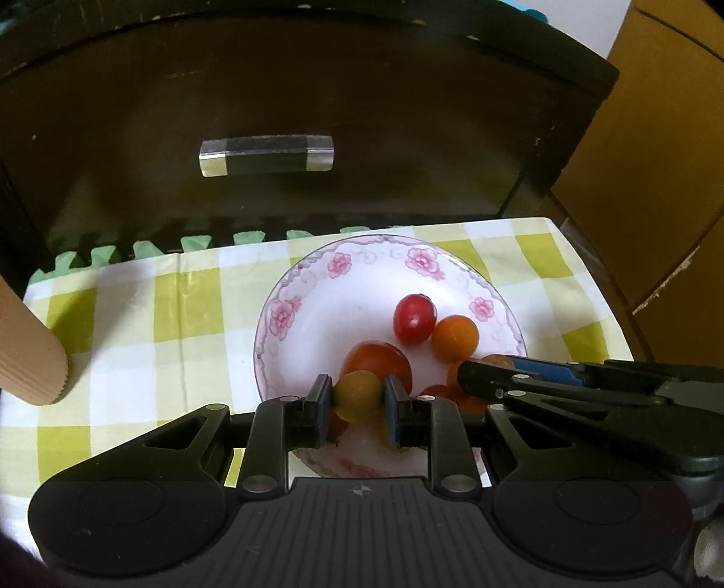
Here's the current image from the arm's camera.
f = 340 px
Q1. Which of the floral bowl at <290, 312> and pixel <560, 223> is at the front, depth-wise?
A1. floral bowl at <290, 312>

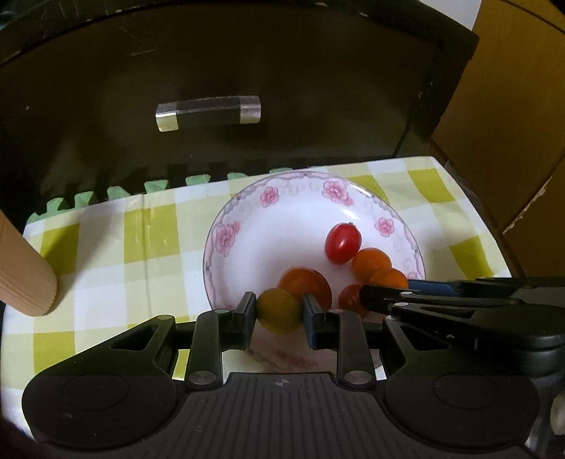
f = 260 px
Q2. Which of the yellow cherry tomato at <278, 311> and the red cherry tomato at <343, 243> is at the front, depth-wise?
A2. yellow cherry tomato

